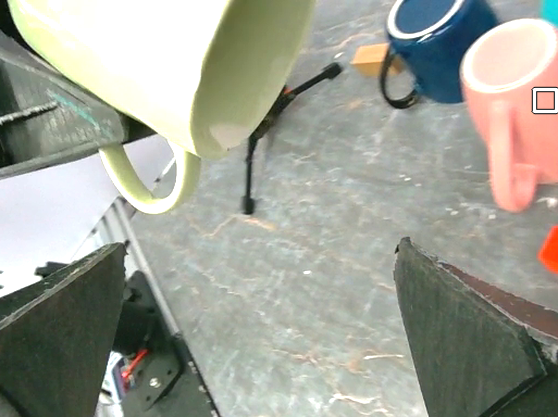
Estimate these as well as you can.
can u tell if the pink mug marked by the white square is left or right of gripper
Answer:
right
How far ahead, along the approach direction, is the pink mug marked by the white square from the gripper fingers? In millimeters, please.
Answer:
148 mm
